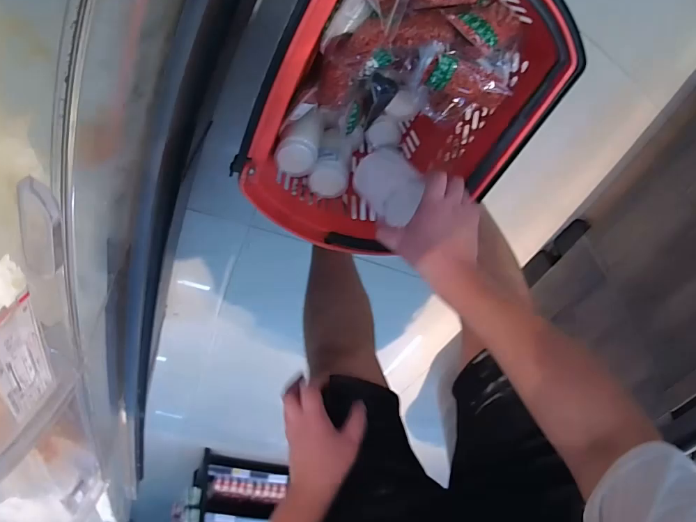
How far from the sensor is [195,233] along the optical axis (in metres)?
1.052

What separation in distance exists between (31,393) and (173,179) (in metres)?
0.639

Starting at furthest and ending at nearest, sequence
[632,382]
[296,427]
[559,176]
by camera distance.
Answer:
[559,176]
[632,382]
[296,427]

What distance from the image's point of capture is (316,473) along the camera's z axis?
42.7cm

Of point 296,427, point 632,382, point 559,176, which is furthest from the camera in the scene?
point 559,176

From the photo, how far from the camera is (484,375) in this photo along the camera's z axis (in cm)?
51.0

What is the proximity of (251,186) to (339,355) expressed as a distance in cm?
27.0

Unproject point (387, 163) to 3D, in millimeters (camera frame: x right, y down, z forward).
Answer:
(51, -129, 555)

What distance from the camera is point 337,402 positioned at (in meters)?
0.510

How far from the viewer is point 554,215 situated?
3.507 feet

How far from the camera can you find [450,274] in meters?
0.467

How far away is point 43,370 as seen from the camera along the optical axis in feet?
0.670

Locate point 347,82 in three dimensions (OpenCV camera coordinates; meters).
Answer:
(-0.002, -0.260, 0.584)

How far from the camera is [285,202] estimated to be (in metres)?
0.632

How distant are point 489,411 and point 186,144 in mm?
660

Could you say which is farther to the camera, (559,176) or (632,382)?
(559,176)

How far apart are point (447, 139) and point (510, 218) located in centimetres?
55.5

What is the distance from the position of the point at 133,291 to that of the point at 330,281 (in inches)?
15.90

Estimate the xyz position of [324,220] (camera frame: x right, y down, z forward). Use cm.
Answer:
(-3.6, -6.3, 66.6)

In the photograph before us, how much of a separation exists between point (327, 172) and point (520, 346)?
1.339 feet

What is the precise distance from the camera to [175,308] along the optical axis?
1276mm

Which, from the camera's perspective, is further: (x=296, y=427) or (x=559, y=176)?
(x=559, y=176)
